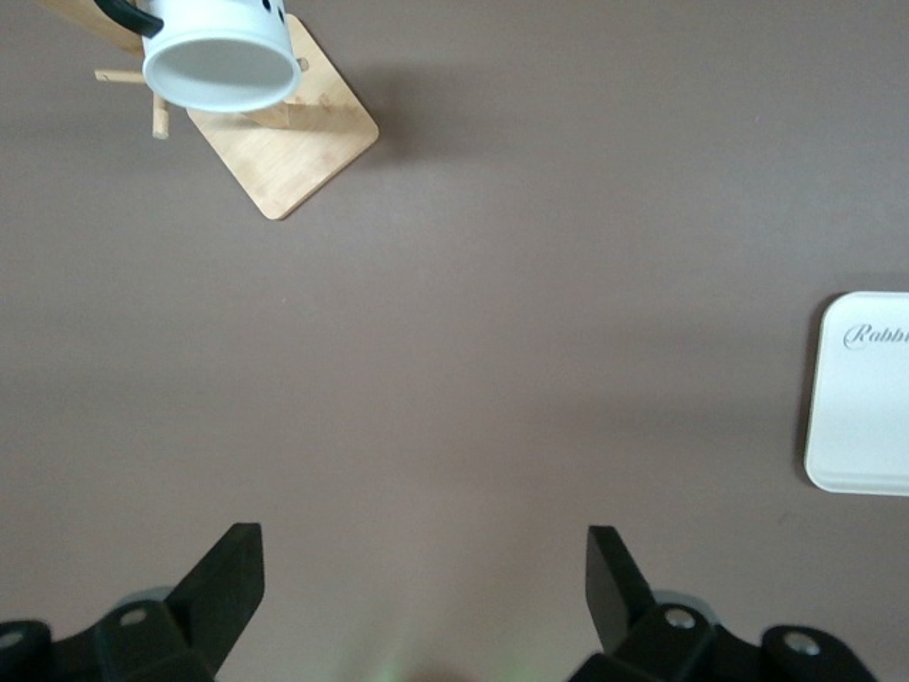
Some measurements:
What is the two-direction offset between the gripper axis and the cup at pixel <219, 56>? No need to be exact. left 139 mm, up 227 mm
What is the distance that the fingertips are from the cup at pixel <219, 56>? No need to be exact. 329 mm
